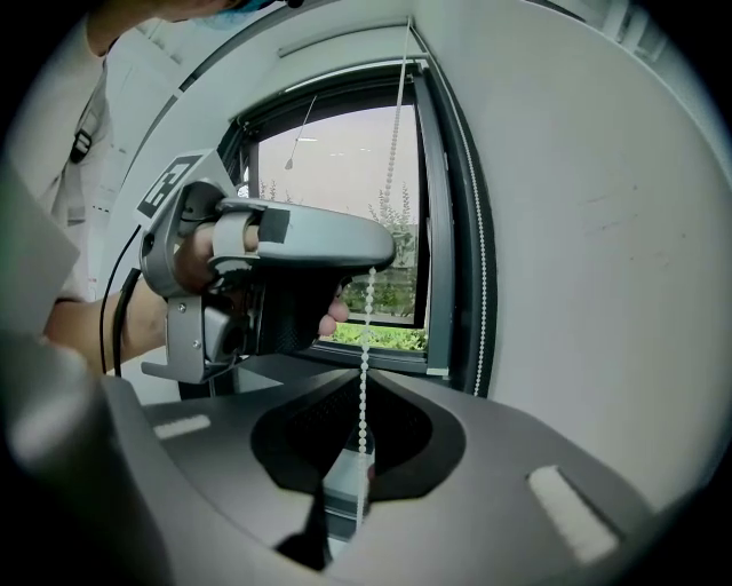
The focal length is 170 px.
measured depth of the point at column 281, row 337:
126 millimetres.
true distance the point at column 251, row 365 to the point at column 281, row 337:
302 millimetres.
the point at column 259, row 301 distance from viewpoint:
121 millimetres.
